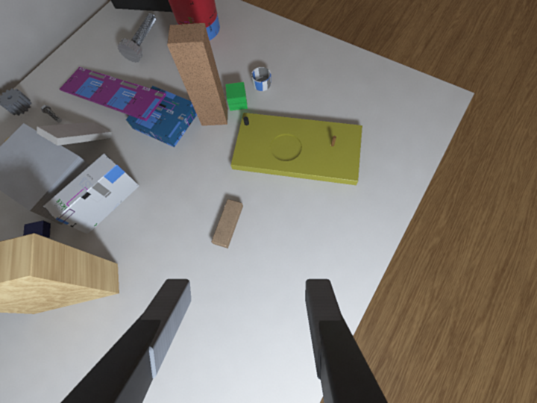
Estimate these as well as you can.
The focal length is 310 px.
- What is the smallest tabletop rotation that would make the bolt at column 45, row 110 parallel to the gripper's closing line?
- Roughly 39 degrees
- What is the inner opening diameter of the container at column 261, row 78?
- Roughly 2.9 centimeters
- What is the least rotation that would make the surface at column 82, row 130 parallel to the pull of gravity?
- Roughly 44 degrees
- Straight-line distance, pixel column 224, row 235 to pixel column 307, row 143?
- Roughly 17.8 centimeters
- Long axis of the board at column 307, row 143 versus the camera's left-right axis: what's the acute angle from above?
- Roughly 10 degrees
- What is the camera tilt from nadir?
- Roughly 22 degrees
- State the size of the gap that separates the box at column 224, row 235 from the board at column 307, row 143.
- Roughly 5.2 centimeters
